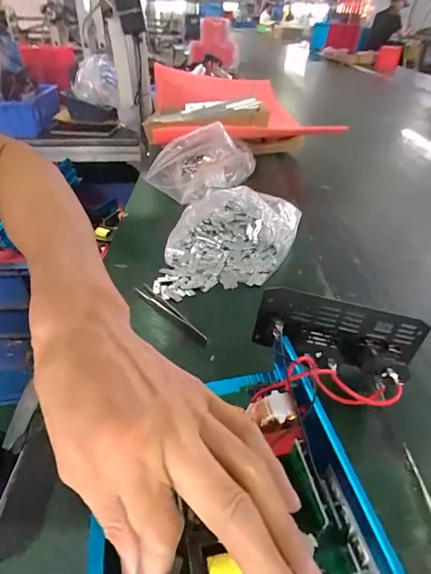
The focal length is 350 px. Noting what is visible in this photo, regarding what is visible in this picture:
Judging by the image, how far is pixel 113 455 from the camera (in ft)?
0.466

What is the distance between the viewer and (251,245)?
47.1cm

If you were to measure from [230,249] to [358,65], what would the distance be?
203.1 cm

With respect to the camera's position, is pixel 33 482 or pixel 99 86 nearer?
pixel 33 482

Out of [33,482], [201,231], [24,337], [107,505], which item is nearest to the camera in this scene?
[107,505]

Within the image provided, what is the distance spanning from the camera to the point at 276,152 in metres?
0.796

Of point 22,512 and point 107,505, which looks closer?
point 107,505

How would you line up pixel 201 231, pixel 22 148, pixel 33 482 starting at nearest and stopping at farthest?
1. pixel 33 482
2. pixel 22 148
3. pixel 201 231

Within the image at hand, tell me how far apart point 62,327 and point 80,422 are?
0.058 metres

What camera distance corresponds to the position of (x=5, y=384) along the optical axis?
3.180 ft

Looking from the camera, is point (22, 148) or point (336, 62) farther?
point (336, 62)

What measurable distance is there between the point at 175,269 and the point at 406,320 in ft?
0.842

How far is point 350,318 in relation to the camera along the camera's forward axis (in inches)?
11.35

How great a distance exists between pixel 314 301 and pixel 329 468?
0.404 feet

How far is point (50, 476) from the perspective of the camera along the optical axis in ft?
0.802

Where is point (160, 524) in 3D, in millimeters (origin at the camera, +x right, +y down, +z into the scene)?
(-23, 100, 147)

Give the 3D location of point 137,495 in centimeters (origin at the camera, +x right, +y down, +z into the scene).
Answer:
(-3.2, 8.7, 14.5)

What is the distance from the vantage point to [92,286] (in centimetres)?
21.7

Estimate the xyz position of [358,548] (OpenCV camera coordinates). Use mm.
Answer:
(74, 136, 181)

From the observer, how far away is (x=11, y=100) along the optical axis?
819 millimetres

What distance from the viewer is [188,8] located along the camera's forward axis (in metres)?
2.241

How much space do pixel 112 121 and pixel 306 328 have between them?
0.895 metres

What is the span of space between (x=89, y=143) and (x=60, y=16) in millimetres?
1537
